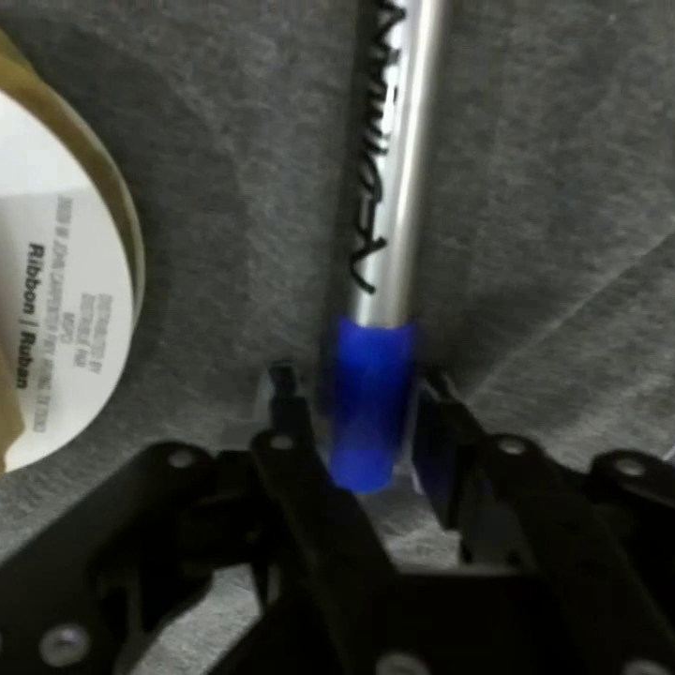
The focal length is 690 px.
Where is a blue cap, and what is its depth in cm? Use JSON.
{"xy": [372, 373], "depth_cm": 15.8}
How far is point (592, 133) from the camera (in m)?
0.145
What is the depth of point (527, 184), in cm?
15.0
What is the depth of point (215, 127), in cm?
14.7
